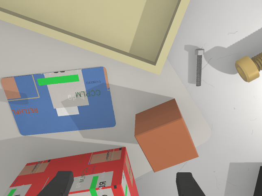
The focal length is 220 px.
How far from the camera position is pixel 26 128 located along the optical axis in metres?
0.194

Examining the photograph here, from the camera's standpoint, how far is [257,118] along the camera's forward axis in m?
0.183

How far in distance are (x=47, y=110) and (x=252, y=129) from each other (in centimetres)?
17.9

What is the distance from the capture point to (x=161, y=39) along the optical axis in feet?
0.517

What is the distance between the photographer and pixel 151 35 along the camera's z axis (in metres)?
0.157

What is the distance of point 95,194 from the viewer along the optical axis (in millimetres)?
158

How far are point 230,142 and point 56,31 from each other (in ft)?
0.559

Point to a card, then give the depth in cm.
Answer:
[60, 100], 18.2 cm

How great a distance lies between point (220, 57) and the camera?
0.165 m

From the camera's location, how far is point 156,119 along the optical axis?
160mm

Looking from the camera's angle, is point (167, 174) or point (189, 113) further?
point (167, 174)

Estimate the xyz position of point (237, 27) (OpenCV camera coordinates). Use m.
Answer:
(0.078, -0.052, 0.156)

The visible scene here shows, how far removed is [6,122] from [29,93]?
37 mm

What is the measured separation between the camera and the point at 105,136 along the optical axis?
0.195 metres

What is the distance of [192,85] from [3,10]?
147 mm

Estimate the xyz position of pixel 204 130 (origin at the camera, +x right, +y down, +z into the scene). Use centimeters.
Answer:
(6.4, 2.9, 18.8)

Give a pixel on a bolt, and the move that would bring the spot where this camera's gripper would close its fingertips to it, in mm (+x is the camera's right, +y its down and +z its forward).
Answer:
(199,65), offset (56, -71, 35)

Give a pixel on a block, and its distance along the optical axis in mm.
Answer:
(164, 136), 151 mm
